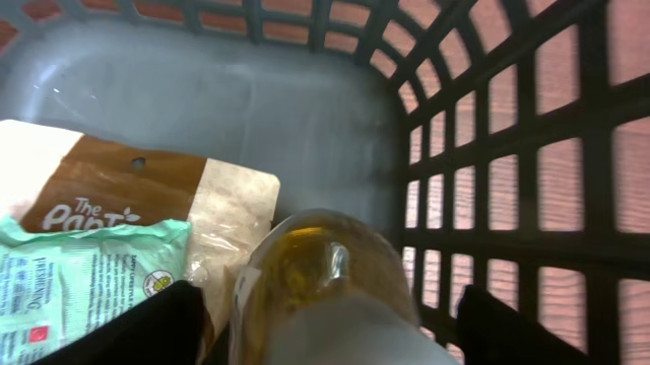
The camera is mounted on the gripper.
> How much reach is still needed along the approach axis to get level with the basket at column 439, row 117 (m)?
About 0.091m along the axis.
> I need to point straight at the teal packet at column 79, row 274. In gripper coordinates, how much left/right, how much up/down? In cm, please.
The gripper should go 10.3cm left and 2.3cm down.
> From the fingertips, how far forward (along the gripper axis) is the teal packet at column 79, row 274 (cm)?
3.6cm.
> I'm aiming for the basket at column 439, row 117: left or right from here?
right
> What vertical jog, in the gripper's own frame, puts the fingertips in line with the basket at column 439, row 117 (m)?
You'd move 0.030m up.
